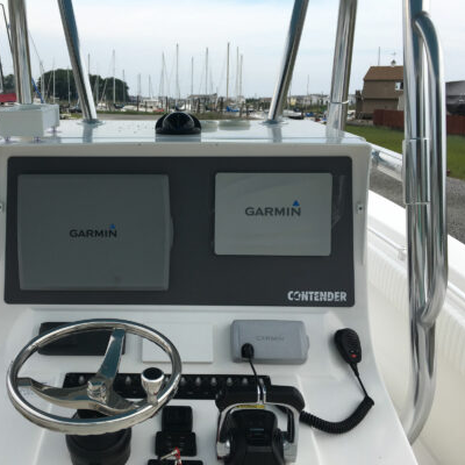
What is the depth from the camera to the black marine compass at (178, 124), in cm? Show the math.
Edge pixels: (155, 124), (201, 124)
Physical size across the view ≈ 13.5 cm
Size in the image = 201 - 155 = 46 px
Focal length ≈ 490 px
Depth = focal length × physical size / size in the image = 490 × 13.5 / 46 = 143.8 cm
